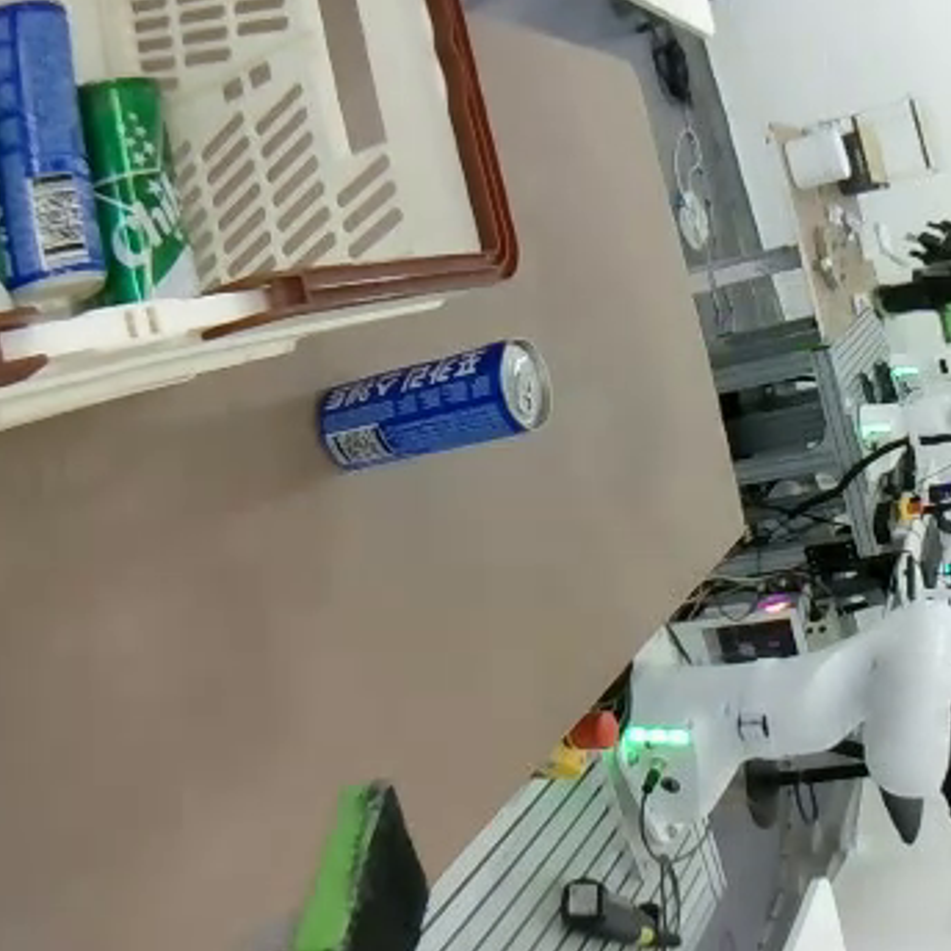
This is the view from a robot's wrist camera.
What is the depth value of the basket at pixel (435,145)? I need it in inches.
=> 15.0 in
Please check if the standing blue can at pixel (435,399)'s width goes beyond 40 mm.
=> Yes
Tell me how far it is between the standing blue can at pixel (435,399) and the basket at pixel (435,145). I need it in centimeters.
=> 18.1 cm
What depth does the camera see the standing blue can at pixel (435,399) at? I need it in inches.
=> 21.1 in
